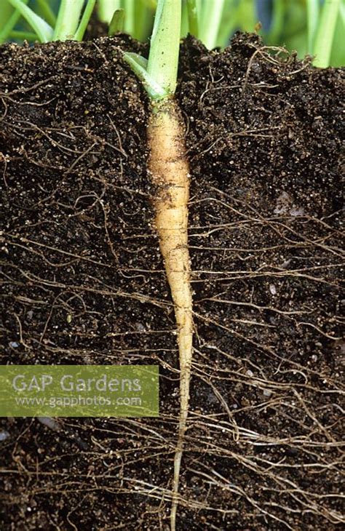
**Question:** Could you tell me how far apart the pale orange root at (174, 249) and pixel (67, 79) really are?
**Answer:** 2.2 inches

**Question:** For the log: distance between pixel (217, 255) and pixel (145, 216)?
**Answer:** About 0.9 inches.

**Question:** Need depth of the pale orange root at (174, 249) from the camera.
**Answer:** Close to 9.1 inches.

**Question:** what depth is pixel (67, 79) at
**Answer:** Around 9.0 inches.

**Question:** Please report the distance between the lens and pixel (145, 216).
**Answer:** The depth is 9.0 inches.

**Question:** Depth of pixel (217, 255) from the viewer?
**Answer:** Its depth is about 9.1 inches.

